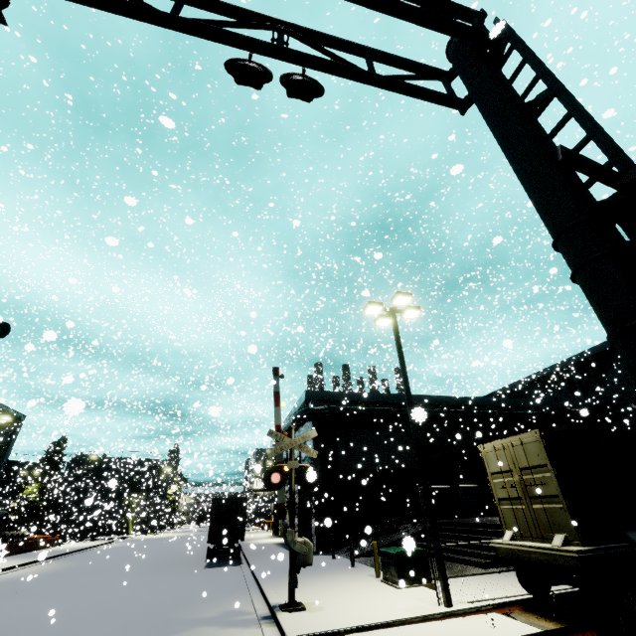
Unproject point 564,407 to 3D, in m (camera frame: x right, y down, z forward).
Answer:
(24.11, 8.78, 31.05)

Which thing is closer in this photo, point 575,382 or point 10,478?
point 575,382

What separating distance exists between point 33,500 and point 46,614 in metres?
58.4

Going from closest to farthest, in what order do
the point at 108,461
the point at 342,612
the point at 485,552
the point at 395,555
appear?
the point at 342,612 → the point at 395,555 → the point at 485,552 → the point at 108,461

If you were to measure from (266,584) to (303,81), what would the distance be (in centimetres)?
1602

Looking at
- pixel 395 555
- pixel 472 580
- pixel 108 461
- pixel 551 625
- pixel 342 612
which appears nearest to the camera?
pixel 551 625

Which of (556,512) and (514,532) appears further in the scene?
(514,532)

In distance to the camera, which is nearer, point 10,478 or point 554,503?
point 554,503

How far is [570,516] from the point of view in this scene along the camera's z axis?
7.71 meters

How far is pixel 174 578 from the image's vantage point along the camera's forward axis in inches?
639

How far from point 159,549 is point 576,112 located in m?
41.8

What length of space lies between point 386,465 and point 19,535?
41.1m

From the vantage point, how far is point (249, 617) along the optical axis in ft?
31.8

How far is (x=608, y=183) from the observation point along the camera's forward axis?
7.75 ft

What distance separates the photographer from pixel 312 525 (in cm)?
2194

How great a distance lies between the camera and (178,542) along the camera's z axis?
38469 mm

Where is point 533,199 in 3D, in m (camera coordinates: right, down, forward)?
(2.29, -1.27, 3.39)

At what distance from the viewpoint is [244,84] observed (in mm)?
5016

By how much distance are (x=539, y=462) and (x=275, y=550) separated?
21944mm

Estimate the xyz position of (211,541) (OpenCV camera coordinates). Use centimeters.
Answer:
(-656, 1370, 1953)

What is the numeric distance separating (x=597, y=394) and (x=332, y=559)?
3262 cm

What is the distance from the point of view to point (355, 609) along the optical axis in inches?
355

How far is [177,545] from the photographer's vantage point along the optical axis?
1364 inches
